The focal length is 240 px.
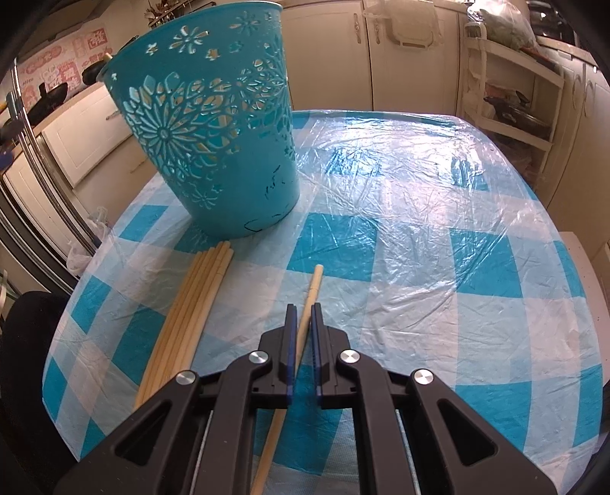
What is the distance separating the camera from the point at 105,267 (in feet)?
0.615

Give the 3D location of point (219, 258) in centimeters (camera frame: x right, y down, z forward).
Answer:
(-6.2, 0.3, 16.3)

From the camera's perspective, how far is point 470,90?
0.526 m

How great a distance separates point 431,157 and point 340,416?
0.246 m

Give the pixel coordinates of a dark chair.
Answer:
(26,343)

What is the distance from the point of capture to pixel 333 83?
2.601ft

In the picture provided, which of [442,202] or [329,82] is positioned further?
[329,82]

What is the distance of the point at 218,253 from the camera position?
167mm

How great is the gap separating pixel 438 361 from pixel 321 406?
7.0 centimetres

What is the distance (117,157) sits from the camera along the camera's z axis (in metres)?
0.796

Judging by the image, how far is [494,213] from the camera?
14.9 centimetres

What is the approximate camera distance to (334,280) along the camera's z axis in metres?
0.142

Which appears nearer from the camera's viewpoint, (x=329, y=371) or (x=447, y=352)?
(x=329, y=371)

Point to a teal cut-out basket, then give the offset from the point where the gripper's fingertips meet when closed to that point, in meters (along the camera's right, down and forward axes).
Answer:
(213, 129), offset (-0.050, -0.104, -0.023)

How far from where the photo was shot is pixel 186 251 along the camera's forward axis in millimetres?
180

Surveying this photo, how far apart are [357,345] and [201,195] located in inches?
5.23

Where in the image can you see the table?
(438, 243)

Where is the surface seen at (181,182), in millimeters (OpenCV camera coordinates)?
(-81, -47, 133)

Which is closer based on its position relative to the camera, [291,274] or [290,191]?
[291,274]

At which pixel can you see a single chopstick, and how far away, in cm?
(313,286), 14.1 cm

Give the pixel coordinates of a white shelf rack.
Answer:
(510, 87)

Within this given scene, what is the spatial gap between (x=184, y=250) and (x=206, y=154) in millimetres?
96
